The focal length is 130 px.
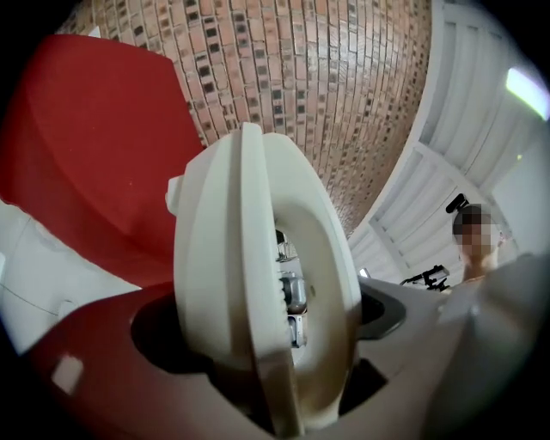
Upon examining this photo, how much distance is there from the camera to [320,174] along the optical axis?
775 millimetres

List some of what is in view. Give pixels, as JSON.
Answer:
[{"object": "table", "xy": [77, 145]}, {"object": "telephone", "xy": [250, 276]}]
